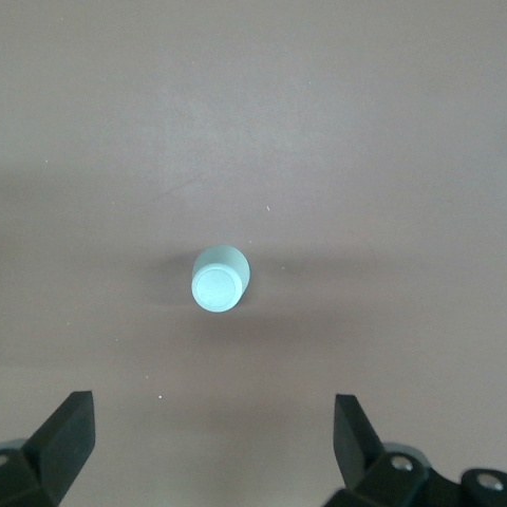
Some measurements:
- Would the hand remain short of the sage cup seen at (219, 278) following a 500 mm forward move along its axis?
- no
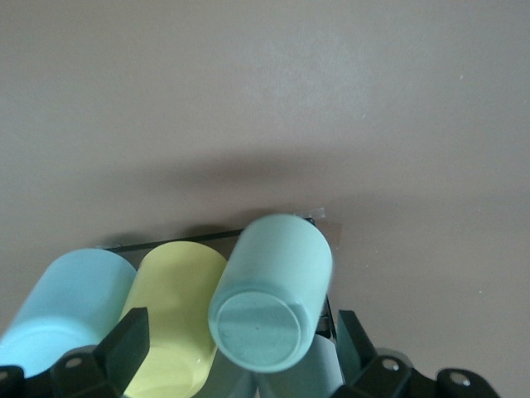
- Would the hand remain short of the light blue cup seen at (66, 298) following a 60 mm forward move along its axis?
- no
